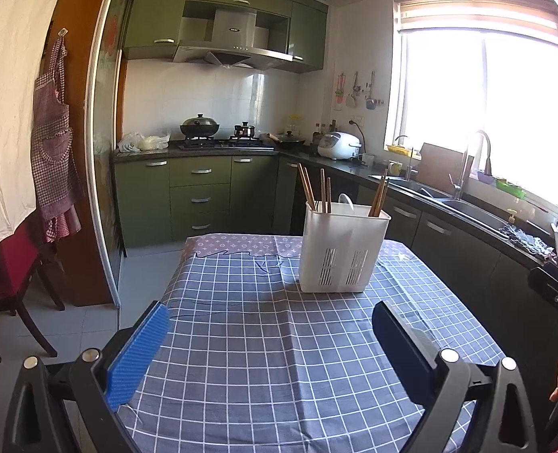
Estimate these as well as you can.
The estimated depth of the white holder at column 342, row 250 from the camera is 40.9 centimeters.
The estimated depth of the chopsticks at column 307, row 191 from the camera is 38.7 centimeters.
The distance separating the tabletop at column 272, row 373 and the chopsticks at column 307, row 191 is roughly 27.3 centimeters.
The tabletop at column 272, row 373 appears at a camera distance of 27.7 centimeters.
